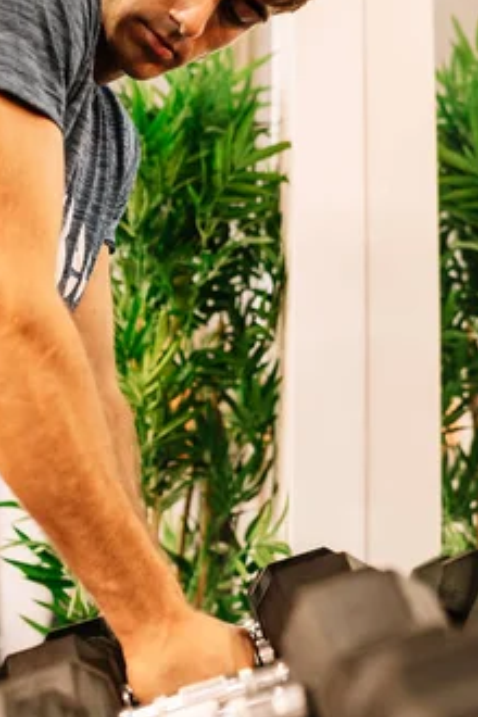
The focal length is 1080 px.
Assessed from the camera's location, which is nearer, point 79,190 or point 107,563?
point 107,563

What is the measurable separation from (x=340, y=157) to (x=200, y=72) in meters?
0.47

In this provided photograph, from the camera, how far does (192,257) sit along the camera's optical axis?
2.24 metres

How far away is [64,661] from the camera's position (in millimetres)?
577

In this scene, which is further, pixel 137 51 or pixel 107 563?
pixel 137 51

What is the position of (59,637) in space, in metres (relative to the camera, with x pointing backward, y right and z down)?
(-0.79, -0.13, 0.21)

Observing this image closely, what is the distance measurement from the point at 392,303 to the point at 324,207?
23cm

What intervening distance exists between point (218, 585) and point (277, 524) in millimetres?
276

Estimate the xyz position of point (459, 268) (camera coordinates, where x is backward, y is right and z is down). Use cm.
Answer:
(-237, 48, -20)

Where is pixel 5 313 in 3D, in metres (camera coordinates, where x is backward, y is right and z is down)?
(-0.72, -0.16, -0.03)

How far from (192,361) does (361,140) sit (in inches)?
21.9

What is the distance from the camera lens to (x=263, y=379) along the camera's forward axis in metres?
2.49

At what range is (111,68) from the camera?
1.28 metres

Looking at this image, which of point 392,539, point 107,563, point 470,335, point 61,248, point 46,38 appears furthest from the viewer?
point 470,335

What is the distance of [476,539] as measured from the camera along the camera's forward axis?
2.35 metres

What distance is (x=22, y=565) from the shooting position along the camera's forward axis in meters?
2.05

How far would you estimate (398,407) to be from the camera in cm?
203

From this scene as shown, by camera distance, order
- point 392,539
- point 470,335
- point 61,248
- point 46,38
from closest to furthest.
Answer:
point 46,38 → point 61,248 → point 392,539 → point 470,335

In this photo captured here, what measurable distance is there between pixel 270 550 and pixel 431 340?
0.51 metres

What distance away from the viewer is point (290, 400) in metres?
2.06

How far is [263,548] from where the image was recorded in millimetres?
1923

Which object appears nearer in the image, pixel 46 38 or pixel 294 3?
pixel 46 38

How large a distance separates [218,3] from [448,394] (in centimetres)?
125
